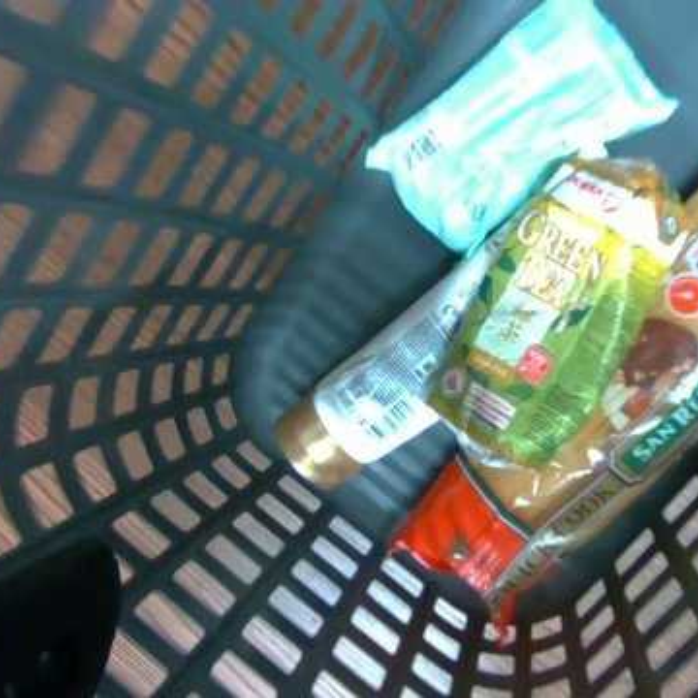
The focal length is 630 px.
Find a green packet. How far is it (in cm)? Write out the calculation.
Pixel: (569, 289)
Edge pixels: (483, 449), (632, 162)
Apparent size = sqrt((632 - 483)**2 + (449 - 162)**2) = 323 px
Real size ~ 13.9 cm
Depth = focal length * real size / apparent size = 630 * 13.9 / 323 = 27.1 cm
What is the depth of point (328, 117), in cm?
26.8
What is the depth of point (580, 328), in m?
0.273
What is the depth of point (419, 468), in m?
0.353
